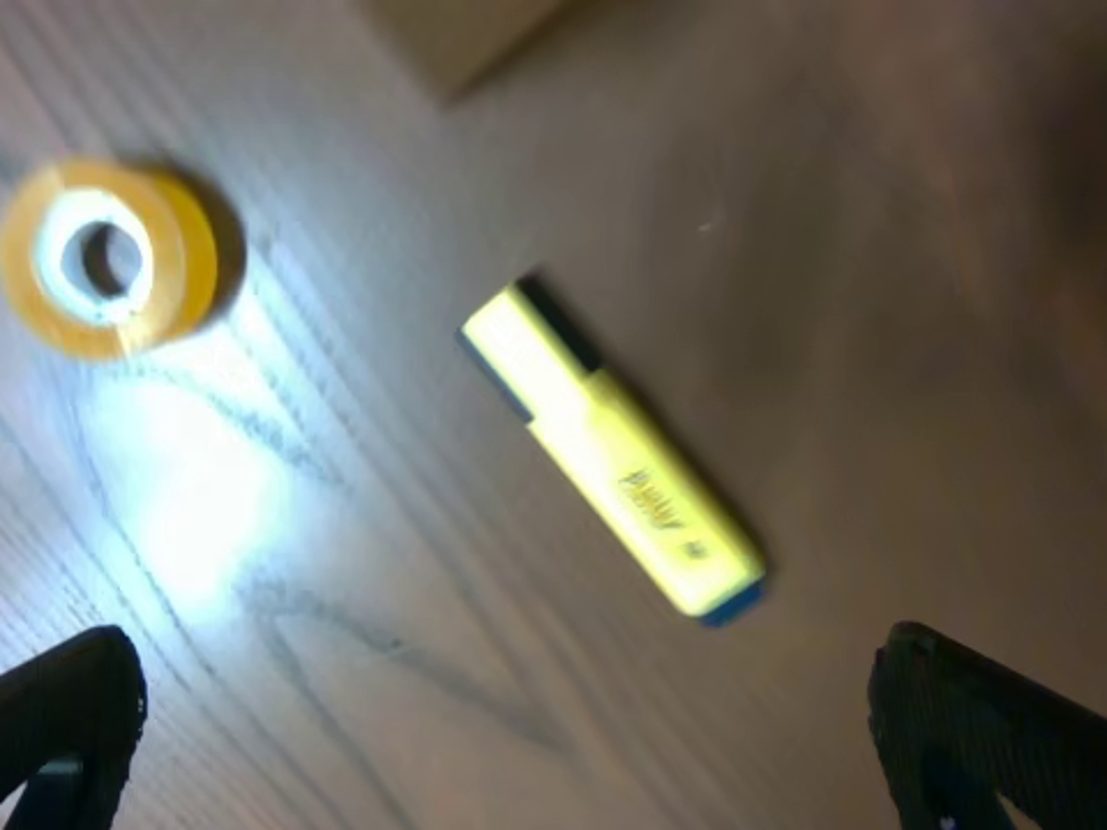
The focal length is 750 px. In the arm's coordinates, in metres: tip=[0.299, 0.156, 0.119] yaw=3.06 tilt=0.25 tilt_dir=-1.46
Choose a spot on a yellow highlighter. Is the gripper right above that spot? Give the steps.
Yellow highlighter: at (591, 427)
Going straight down, the gripper lands at: (524, 448)
Gap right in the picture ≈ 0.018 m
Gap up in the picture ≈ 0.010 m
Picture right, in the arm's axes = (cos(yaw), sin(yaw)) = (cos(3.06), sin(3.06)) = (-0.997, 0.082)
Picture up, in the arm's axes = (-sin(yaw), cos(yaw)) = (-0.082, -0.997)
Move = gap right · picture right + gap up · picture up = 0.018 · (-0.997, 0.082) + 0.010 · (-0.082, -0.997) = (-0.019, -0.008) m
Goal = tip + move = (0.299, 0.156) + (-0.019, -0.008) = (0.280, 0.148) m
Length of the move = √((-0.019)² + (-0.008)²) = 0.021 m
Lined up (within 0.02 m)? 0.021 ≥ 0.02, so no
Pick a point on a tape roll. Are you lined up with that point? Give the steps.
Tape roll: at (104, 321)
Going straight down, the gripper lands at: (524, 448)
Gap right in the picture ≈ -0.117 m
Gap up in the picture ≈ 0.038 m
Picture right, in the arm's axes = (cos(yaw), sin(yaw)) = (cos(3.06), sin(3.06)) = (-0.997, 0.082)
Picture up, in the arm's axes = (-sin(yaw), cos(yaw)) = (-0.082, -0.997)
Move = gap right · picture right + gap up · picture up = -0.117 · (-0.997, 0.082) + 0.038 · (-0.082, -0.997) = (0.114, -0.047) m
Goal = tip + move = (0.299, 0.156) + (0.114, -0.047) = (0.413, 0.109) m
Length of the move = √(0.114² + (-0.047)²) = 0.123 m
Lined up (within 0.02 m)? 0.123 ≥ 0.02, so no
